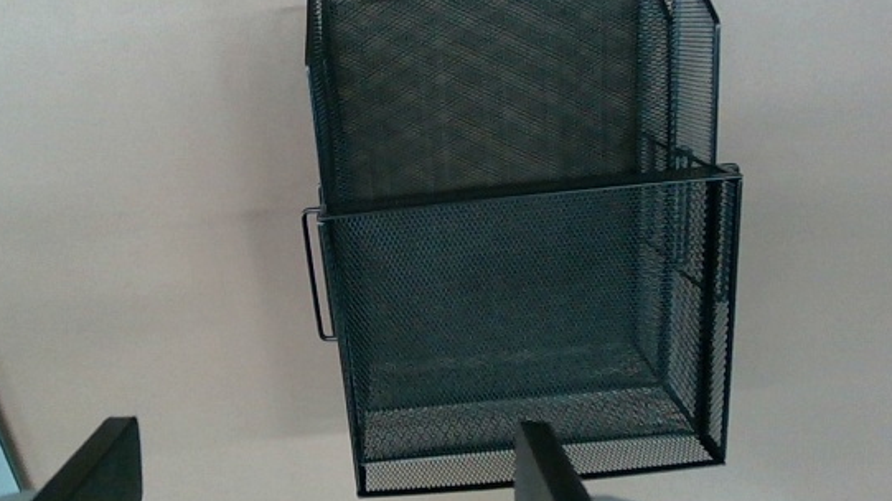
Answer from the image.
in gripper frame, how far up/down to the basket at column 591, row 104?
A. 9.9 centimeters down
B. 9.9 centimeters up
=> B
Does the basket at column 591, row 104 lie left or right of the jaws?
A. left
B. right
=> B
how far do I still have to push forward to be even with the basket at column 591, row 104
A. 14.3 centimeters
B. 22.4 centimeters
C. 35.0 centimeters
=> C
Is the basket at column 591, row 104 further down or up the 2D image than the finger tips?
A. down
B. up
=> B
